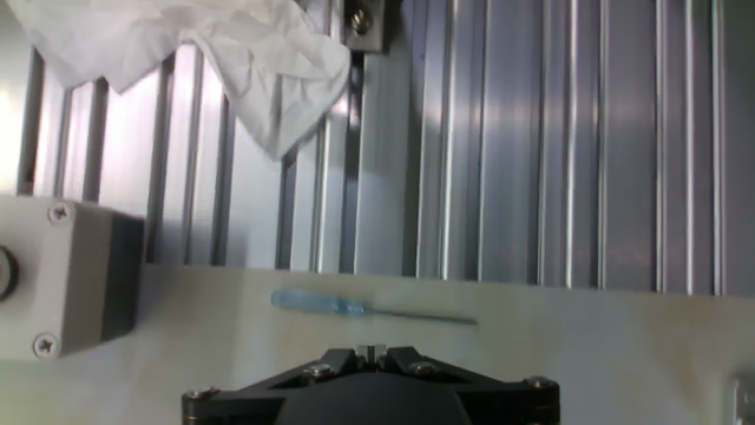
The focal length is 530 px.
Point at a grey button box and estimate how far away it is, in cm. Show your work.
Position in the image: (65, 278)
Edge pixels: (71, 201), (71, 352)
Size in pixels = 352 - 201 = 151 px
True size ≈ 7.1 cm
Distance from the camera = focal length · true size / size in pixels = 530 · 7.1 / 151 = 24.9 cm
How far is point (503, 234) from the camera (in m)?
0.341
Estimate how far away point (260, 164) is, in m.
0.337
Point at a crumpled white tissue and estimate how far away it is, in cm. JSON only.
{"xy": [224, 59], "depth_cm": 33.5}
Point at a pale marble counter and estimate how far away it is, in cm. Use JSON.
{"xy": [614, 353], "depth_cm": 33.6}
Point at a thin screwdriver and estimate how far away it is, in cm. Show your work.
Position in the image: (368, 309)
Edge pixels: (271, 296), (476, 324)
Size in pixels = √((476 - 271)² + (324 - 296)²) = 207 px
True size ≈ 12.8 cm
Distance from the camera = focal length · true size / size in pixels = 530 · 12.8 / 207 = 32.8 cm
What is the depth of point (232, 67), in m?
0.335
